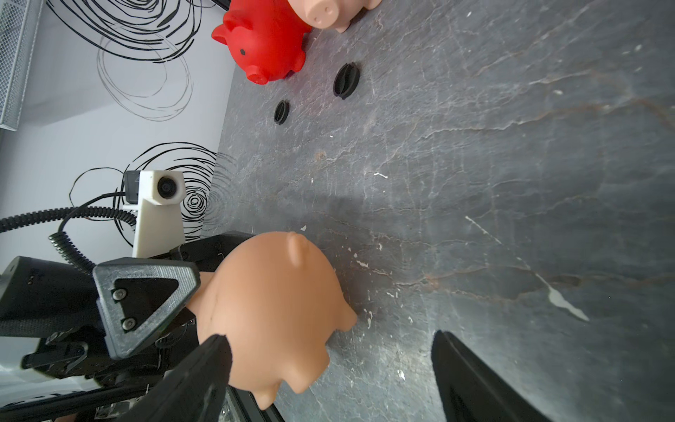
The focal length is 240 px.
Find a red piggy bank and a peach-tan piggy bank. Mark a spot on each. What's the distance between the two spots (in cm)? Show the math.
Red piggy bank: pixel (261, 31), depth ≈ 29.9 cm
Peach-tan piggy bank: pixel (270, 299), depth ≈ 14.8 cm
Offset across the image ≈ 26.8 cm
Depth offset = 29.9 - 14.8 = 15.1 cm
Total distance = sqrt(offset across the image^2 + depth offset^2) = sqrt(26.8^2 + 15.1^2) = 30.8 cm
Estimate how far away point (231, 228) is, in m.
0.463
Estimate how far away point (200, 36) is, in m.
0.659
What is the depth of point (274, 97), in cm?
41.4
